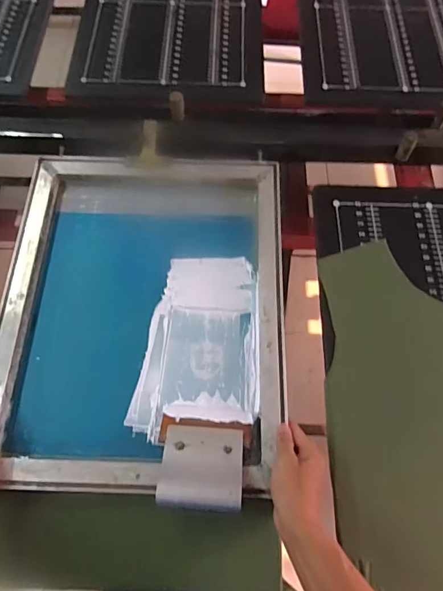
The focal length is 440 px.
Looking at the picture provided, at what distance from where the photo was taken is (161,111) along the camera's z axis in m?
0.80

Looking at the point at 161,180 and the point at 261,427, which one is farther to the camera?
the point at 161,180

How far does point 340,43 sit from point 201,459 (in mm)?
841

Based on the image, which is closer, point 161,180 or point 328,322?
point 328,322

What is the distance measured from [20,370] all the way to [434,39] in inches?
40.04

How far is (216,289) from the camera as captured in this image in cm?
68.2

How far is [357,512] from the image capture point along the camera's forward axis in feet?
1.86

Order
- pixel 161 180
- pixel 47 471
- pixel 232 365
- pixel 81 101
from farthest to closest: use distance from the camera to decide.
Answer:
pixel 81 101 > pixel 161 180 > pixel 232 365 > pixel 47 471

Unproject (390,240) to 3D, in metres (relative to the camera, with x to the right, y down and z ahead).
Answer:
(0.280, -0.093, 0.726)

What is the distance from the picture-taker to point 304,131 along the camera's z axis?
76.5 centimetres

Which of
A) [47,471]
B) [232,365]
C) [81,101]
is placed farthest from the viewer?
[81,101]

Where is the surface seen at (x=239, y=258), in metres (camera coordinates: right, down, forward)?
(0.028, -0.060, 0.698)

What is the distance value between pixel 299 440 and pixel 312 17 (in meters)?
0.85

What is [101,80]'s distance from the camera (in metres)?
0.84

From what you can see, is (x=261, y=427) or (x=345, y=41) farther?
(x=345, y=41)

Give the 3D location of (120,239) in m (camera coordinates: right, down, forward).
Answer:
(-0.169, -0.094, 0.721)

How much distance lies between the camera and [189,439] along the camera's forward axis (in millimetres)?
574

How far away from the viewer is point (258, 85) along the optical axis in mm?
837

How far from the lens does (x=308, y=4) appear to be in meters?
0.92

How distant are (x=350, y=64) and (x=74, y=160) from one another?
0.57 m

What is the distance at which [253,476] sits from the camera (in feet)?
1.85

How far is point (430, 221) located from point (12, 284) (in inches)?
26.47

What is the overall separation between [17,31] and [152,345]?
0.74 metres
